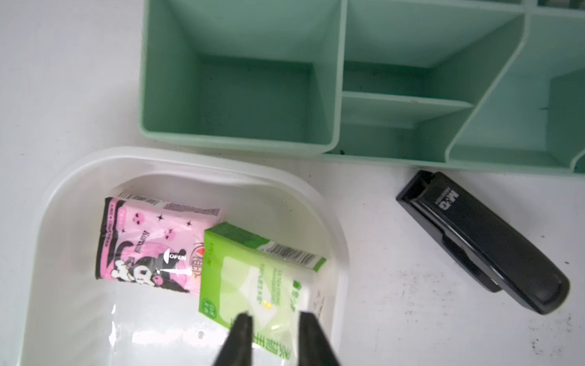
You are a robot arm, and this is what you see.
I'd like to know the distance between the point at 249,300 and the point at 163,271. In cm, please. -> 5.7 centimetres.
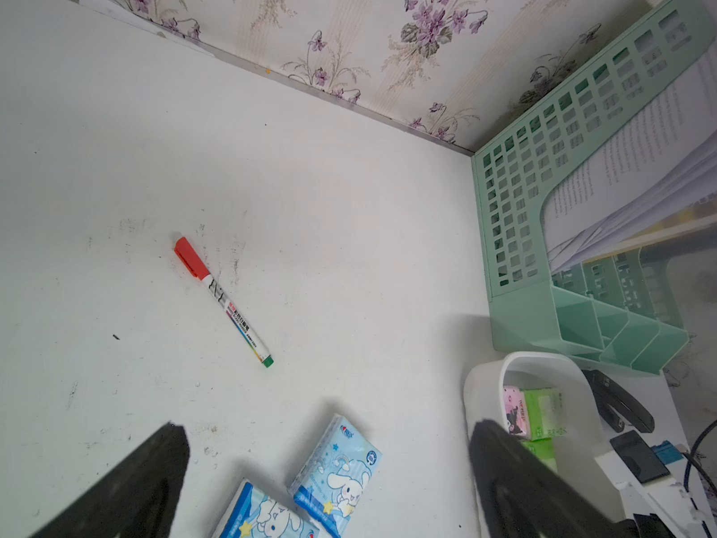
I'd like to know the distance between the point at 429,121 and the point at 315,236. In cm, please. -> 32.6 centimetres.
